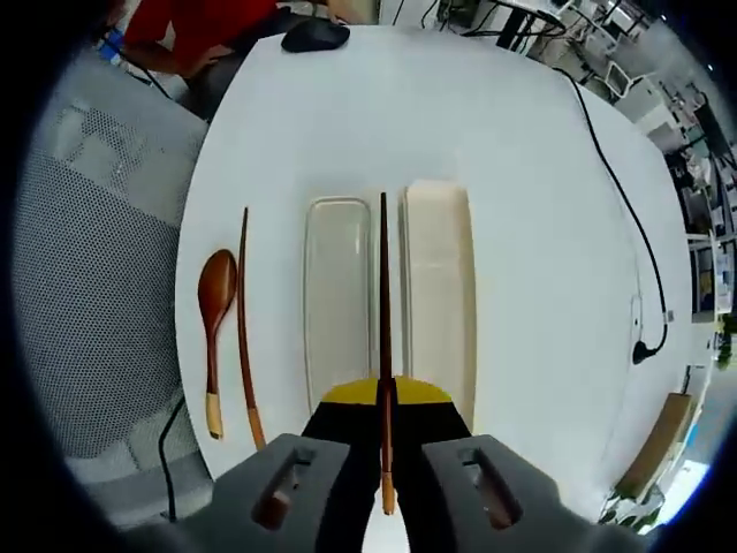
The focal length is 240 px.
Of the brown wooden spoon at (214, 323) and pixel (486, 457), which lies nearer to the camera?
Pretty sure it's pixel (486, 457).
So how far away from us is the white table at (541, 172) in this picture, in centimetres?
The white table at (541, 172) sits about 21.9 cm away.
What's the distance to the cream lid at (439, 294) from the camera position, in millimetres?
About 184 mm from the camera.
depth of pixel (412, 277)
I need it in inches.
Maybe 7.5 in.
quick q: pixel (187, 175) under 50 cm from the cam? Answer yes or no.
Yes.
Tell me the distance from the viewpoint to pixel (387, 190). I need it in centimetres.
20.3 cm.
